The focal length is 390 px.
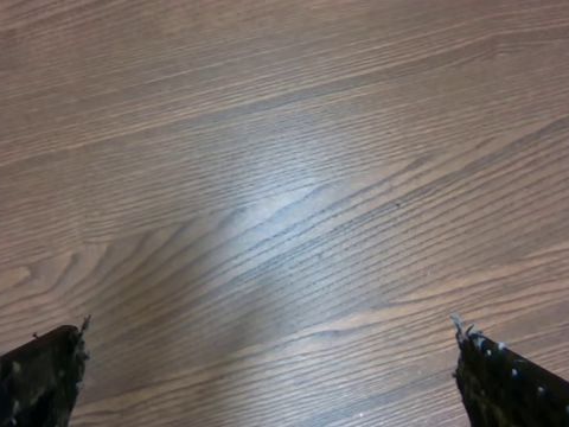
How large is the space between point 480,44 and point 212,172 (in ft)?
1.00

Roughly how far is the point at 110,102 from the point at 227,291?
0.20 metres

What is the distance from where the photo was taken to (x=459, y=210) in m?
0.37

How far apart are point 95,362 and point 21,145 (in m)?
0.20

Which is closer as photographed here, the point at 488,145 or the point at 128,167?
the point at 128,167

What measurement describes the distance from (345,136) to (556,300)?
25.8cm

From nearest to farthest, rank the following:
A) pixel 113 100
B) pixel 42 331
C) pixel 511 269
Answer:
pixel 42 331 → pixel 113 100 → pixel 511 269

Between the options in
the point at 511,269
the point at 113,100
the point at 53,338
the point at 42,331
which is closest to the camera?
the point at 53,338

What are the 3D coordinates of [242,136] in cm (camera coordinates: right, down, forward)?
(-3.9, -7.0, 35.4)

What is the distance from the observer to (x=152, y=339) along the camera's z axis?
322 mm

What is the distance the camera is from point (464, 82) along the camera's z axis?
1.282 ft

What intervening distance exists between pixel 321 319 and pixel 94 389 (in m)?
0.20

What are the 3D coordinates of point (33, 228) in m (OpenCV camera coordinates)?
(-0.213, 0.013, 0.320)

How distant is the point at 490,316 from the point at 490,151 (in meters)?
0.16

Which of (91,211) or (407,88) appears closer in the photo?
(91,211)

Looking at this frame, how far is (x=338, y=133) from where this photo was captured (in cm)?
36.6

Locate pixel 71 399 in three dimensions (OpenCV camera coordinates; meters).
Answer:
(-0.050, 0.044, 0.089)

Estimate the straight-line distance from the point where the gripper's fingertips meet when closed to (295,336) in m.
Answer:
0.25

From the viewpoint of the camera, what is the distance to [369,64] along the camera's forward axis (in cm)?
38.0

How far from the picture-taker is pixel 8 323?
0.31 meters

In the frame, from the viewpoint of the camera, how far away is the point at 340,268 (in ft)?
1.15

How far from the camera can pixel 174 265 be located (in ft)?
1.09

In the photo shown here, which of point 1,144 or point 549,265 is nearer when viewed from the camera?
point 1,144

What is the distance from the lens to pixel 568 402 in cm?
6.3

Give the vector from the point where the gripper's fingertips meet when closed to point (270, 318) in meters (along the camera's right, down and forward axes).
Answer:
(-0.009, 0.058, 0.241)

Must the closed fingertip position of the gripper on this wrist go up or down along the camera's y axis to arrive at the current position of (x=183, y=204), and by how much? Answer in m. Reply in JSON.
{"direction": "up", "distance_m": 0.042}

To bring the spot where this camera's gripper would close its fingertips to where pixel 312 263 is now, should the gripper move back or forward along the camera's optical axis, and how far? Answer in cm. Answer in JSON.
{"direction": "forward", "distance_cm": 25.2}
